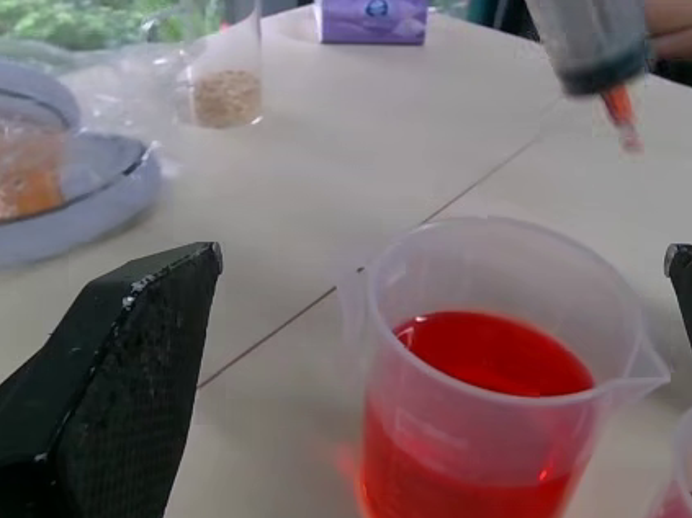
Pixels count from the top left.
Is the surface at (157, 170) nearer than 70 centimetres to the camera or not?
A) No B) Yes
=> B
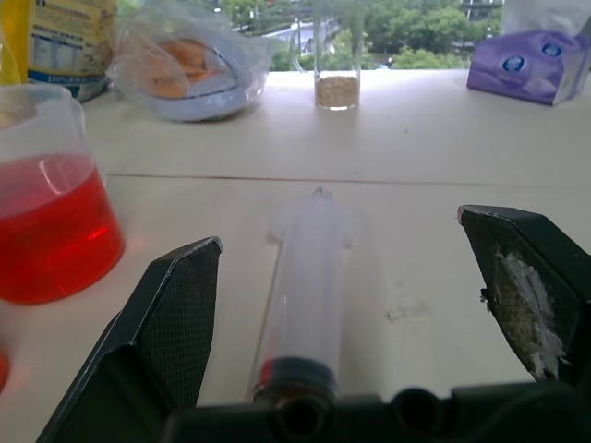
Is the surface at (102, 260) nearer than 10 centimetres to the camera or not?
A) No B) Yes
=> A
